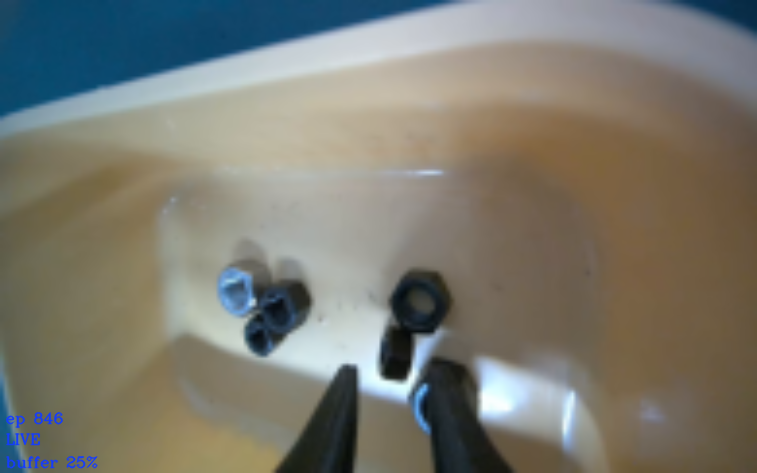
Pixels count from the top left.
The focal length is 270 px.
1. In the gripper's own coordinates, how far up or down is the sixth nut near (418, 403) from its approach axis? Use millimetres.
down by 10 mm
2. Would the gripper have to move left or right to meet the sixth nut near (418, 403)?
right
